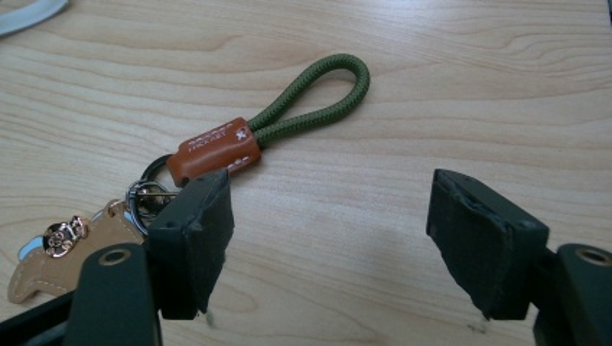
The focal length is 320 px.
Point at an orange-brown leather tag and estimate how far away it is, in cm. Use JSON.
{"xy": [212, 150], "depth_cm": 13.7}
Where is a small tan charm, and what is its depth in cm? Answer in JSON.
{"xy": [49, 253], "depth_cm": 13.1}
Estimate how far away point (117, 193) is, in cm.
14.5
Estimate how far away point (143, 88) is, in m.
0.165
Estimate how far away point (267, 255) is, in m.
0.132
